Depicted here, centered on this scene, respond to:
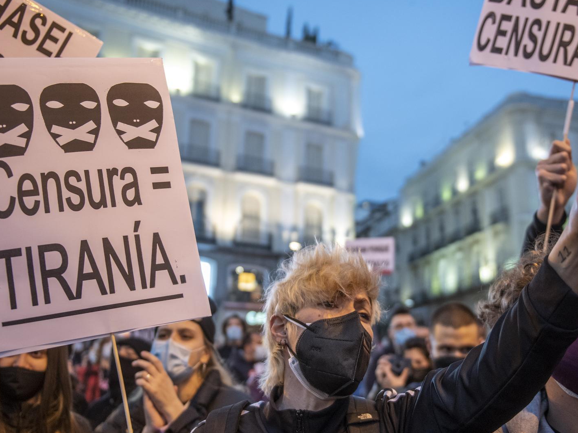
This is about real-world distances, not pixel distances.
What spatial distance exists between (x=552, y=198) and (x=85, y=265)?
2.08 meters

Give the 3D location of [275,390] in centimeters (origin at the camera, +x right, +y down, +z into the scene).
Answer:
(-6, 72, 226)

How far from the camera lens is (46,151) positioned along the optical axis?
2185 mm

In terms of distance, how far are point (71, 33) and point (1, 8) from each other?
340 millimetres

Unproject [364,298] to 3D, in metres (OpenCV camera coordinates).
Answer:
(0.31, 0.33, 2.20)

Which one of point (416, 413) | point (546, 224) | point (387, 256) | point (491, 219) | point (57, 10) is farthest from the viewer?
point (491, 219)

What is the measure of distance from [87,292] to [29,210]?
38 cm

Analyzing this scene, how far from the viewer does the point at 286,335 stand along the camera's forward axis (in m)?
2.23

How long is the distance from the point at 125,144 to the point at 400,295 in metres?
42.8

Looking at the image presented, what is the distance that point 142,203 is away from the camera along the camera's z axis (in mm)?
2192

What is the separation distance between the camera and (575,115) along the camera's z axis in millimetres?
29959

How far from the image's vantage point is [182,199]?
7.31ft

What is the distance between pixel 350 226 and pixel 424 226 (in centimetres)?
1354

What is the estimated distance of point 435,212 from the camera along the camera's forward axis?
39.5 m

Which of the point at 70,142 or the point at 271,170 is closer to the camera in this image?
the point at 70,142

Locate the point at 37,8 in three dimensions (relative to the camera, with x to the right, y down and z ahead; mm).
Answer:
(-1302, -1076, 2929)

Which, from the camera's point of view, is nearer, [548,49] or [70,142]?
[70,142]

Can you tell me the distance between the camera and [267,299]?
8.15ft

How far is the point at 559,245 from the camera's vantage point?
150 centimetres

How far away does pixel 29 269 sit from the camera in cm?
206

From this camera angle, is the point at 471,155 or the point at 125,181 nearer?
the point at 125,181

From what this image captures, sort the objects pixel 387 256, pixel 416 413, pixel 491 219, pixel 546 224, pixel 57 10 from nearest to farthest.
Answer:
pixel 416 413
pixel 546 224
pixel 387 256
pixel 57 10
pixel 491 219

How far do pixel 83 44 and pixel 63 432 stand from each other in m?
2.01
